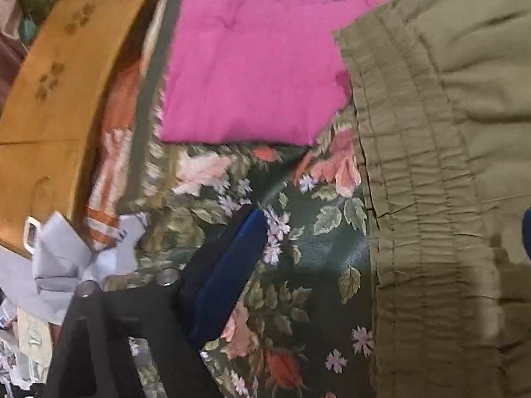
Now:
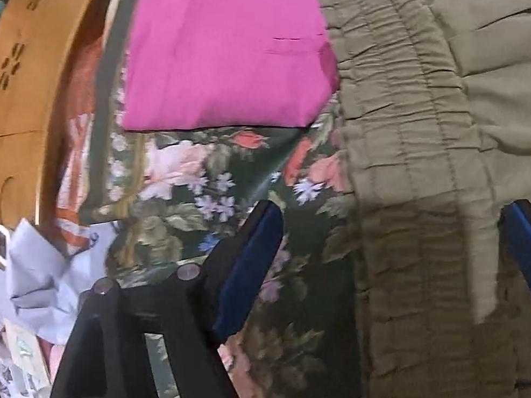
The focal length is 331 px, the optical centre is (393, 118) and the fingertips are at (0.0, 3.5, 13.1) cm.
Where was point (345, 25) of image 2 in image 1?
[355, 52]
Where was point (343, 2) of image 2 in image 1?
[352, 36]
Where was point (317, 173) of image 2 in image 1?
[316, 172]
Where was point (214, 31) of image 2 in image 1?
[241, 64]
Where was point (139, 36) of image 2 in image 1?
[175, 66]
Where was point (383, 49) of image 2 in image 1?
[382, 67]
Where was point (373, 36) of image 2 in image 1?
[375, 59]
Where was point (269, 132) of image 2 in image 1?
[284, 149]
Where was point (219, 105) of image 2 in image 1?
[243, 123]
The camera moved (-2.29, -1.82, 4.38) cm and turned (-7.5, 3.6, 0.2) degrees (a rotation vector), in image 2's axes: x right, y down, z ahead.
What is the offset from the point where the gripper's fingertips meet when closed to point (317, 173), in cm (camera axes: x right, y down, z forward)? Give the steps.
Match in image 1: (316, 172)
Lens distortion: small
Corrected for the turn = (316, 172) rotated by (7.5, -3.6, -0.2) degrees = (295, 129)
Shift in y = 129 - 173 = -44 px
Pixels from centre = 129 - 118 = 11 px
Depth = (focal length * move down - pixels from centre * move ahead) / shift = (331 * (-1.82) - 11 * 4.38) / (-44) = (-602.42 - 48.18) / (-44) = -650.6 / (-44) = 14.8 cm
Right of the camera ≈ -3.5 cm
Down from the camera ≈ 2.6 cm
Offset = (right, down, depth) - fingertips = (-3.5, 2.6, 14.8) - (0.0, 3.5, 13.1) = (-3.5, -0.9, 1.7) cm
Between the fingers? no
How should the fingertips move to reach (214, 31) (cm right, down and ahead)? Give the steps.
Match in image 1: (241, 64)
Lens distortion: too large to triangulate
Estimated depth ≈ 21.0 cm
Right of the camera ≈ -13.0 cm
Down from the camera ≈ -6.3 cm
Offset = (right, down, depth) - fingertips = (-13.0, -6.3, 21.0) - (0.0, 3.5, 13.1) = (-13.0, -9.8, 7.9) cm
Between the fingers? no
